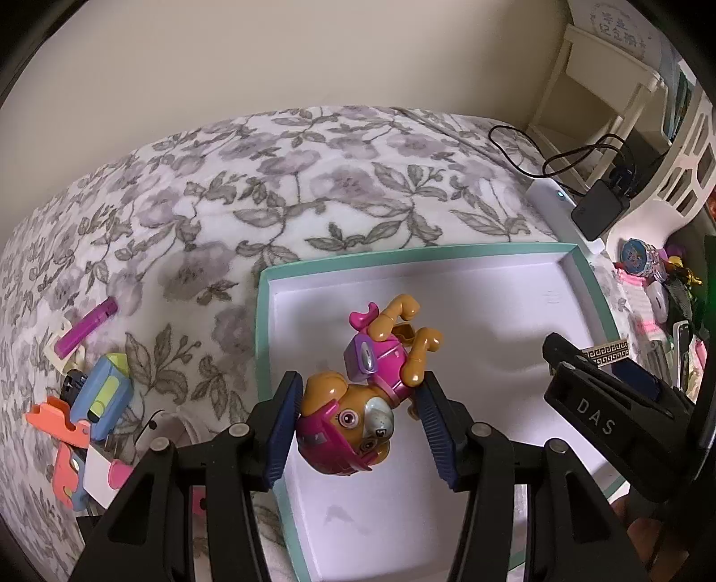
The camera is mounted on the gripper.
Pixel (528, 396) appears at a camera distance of 0.171 m.
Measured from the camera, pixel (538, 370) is 0.180 m away.
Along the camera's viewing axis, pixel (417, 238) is 0.228 m out.
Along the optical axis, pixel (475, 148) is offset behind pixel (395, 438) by 0.152 m.
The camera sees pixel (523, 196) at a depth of 0.273 m.
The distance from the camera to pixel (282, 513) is 0.113 m.
